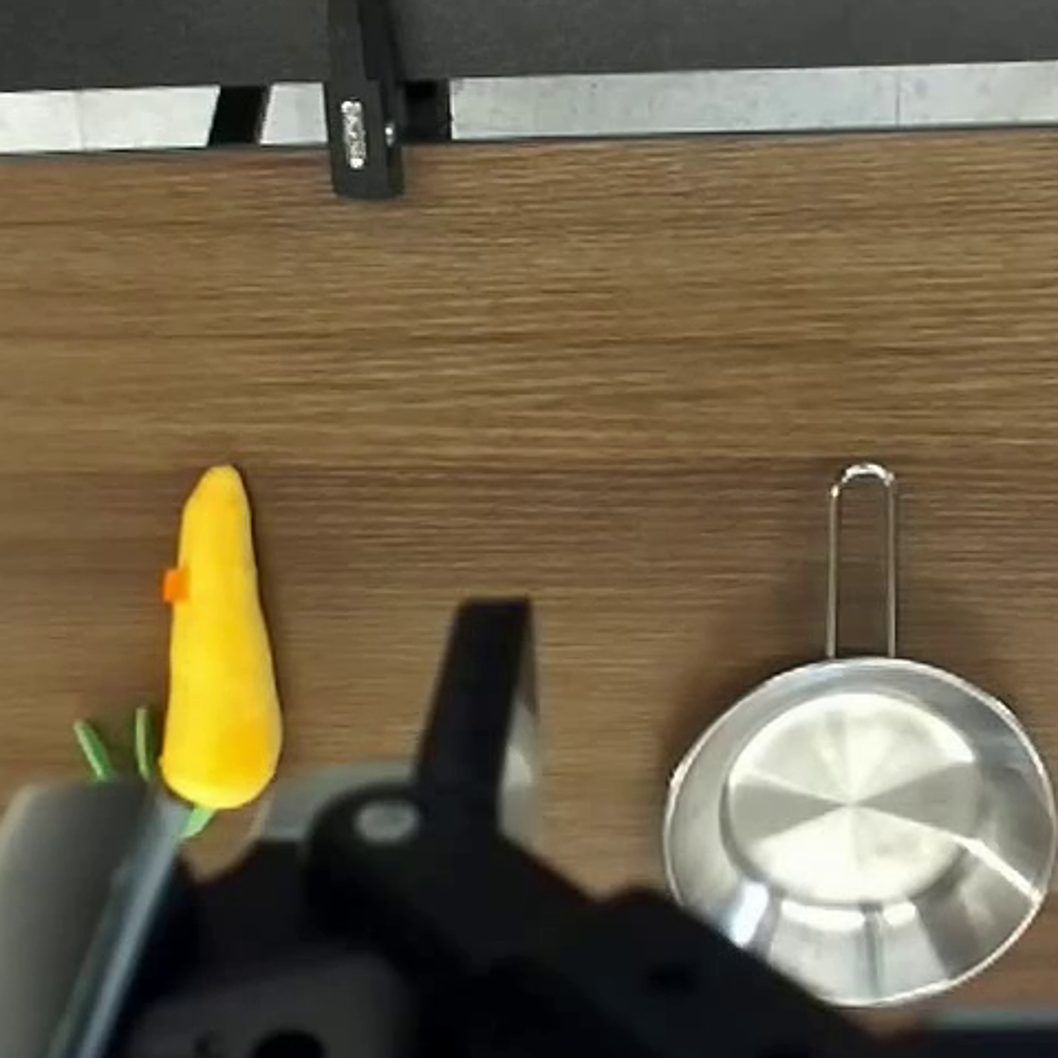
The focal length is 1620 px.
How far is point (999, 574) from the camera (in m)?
0.552
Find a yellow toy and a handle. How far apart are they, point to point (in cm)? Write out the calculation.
Yellow toy: at (225, 693), depth ≈ 51.6 cm
Handle: at (862, 472), depth ≈ 53.8 cm
Offset in the image plane ≈ 21.7 cm
Depth offset = 53.8 − 51.6 = 2.2 cm
Total distance = √(offset in the image plane² + depth offset²) = √(21.7² + 2.2²) = 21.8 cm
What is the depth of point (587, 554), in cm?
55.1
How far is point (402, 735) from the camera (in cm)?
57.7
